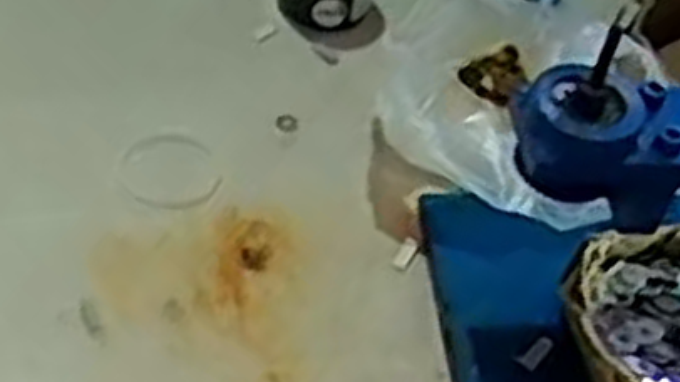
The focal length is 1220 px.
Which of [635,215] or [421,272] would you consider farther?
[421,272]

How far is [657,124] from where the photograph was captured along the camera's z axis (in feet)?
1.787

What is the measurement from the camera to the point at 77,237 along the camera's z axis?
0.694 metres

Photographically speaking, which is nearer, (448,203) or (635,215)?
(635,215)

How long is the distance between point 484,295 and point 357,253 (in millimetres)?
79

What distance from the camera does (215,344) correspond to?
0.664m

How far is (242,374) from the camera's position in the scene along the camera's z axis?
0.652m

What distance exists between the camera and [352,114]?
0.787 metres

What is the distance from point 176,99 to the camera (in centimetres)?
76.9

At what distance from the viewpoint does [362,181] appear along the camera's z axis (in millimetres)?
748

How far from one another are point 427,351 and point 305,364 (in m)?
0.069

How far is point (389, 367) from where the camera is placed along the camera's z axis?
66.3 centimetres

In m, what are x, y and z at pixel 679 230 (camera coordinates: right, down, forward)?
(0.182, 0.021, 0.675)

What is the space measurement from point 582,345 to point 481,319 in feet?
0.206

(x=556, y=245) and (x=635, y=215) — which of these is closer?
(x=635, y=215)

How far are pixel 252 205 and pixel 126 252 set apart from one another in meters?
0.083

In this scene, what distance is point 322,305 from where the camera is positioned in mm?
688

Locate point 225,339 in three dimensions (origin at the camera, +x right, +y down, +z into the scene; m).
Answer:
(-0.063, 0.081, 0.667)

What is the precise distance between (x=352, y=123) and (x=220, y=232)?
0.123 metres

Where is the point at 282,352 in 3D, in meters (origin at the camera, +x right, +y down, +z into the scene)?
(-0.032, 0.088, 0.664)

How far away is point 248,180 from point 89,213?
0.328 ft
